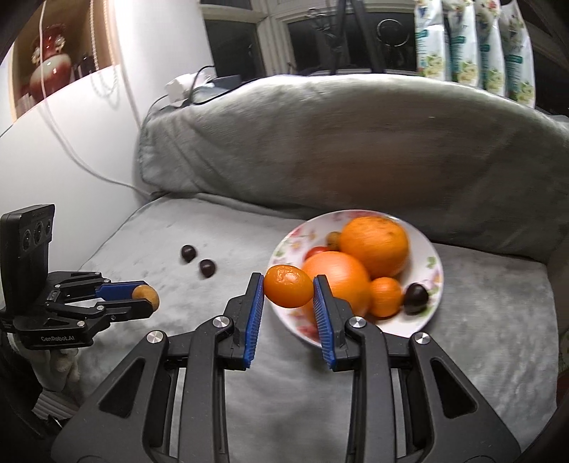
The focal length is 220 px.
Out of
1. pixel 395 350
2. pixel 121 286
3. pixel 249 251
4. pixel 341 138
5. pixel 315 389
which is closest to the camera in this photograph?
pixel 395 350

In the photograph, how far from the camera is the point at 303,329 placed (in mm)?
166

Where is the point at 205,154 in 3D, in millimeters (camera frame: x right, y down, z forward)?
(-134, -116, 336)

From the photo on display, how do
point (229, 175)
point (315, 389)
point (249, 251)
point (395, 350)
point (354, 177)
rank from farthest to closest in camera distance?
point (229, 175) > point (249, 251) > point (354, 177) > point (315, 389) > point (395, 350)

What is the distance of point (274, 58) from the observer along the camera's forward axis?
811 millimetres

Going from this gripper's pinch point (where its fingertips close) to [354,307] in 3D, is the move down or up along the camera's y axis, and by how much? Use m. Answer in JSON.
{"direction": "down", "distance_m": 0.023}

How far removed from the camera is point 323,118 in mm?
212

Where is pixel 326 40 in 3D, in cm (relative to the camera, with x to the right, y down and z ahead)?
(18.4, -84.0, 72.3)

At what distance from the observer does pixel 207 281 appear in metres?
0.261

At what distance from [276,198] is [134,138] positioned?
0.416m

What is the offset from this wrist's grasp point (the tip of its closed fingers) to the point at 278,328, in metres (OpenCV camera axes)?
(-0.008, 0.065, 0.067)

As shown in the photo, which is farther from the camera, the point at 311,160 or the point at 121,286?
the point at 311,160

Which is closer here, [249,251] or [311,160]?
[311,160]

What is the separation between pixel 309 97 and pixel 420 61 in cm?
25.6

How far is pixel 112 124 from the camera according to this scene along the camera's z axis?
1.162 feet

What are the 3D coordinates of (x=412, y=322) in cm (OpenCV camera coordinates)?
(10.6, 8.1, 14.7)

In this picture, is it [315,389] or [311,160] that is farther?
[311,160]

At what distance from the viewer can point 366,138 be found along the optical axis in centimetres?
20.6

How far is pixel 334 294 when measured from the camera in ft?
0.477

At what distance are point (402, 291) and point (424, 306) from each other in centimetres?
2.7

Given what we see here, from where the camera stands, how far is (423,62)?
239mm

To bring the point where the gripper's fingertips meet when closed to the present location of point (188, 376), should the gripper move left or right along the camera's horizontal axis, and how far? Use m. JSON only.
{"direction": "left", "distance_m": 0.030}

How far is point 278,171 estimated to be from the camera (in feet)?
0.931

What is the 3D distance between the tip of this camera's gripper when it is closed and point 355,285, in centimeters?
5.5

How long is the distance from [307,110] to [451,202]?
195mm

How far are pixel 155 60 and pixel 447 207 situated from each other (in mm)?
700

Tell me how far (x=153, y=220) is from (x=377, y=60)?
50.2cm
